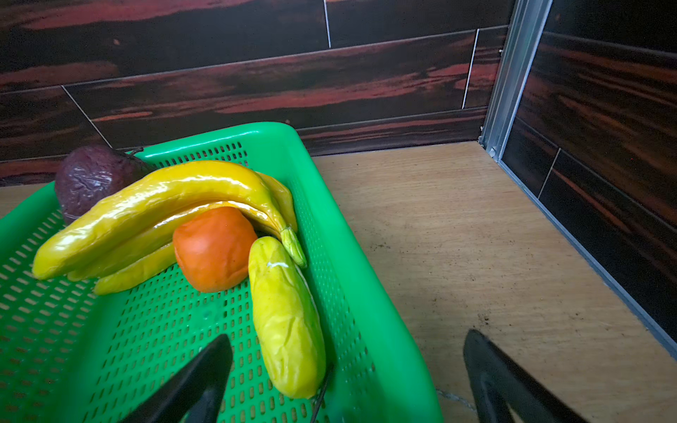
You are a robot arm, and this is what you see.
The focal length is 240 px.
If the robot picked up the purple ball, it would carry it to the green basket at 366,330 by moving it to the right in the frame.
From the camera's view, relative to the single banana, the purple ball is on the left.
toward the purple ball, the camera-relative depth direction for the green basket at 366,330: farther
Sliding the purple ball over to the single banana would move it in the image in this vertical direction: down.
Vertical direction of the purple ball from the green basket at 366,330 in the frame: up
